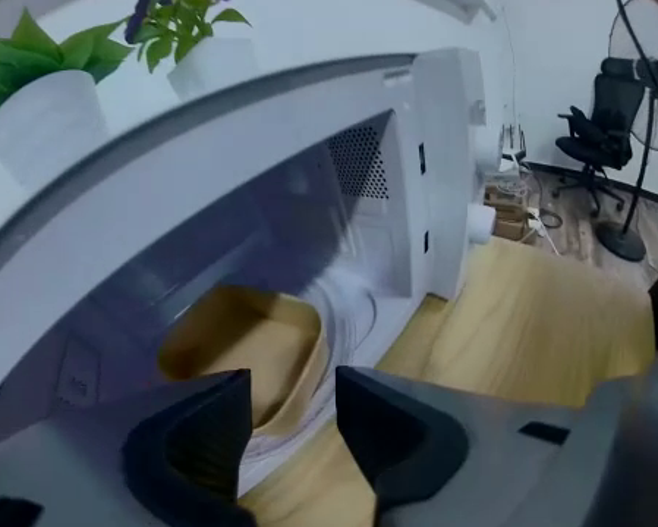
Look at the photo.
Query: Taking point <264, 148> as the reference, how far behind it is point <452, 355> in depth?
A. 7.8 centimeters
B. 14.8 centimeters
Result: B
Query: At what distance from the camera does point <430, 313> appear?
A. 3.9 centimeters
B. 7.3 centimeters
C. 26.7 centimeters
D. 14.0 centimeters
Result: C
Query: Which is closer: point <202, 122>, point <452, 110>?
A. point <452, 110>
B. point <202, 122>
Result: B
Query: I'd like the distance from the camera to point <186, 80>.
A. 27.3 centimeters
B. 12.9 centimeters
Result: B
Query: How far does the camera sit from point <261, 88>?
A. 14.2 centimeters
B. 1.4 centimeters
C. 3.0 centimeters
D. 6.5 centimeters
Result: D
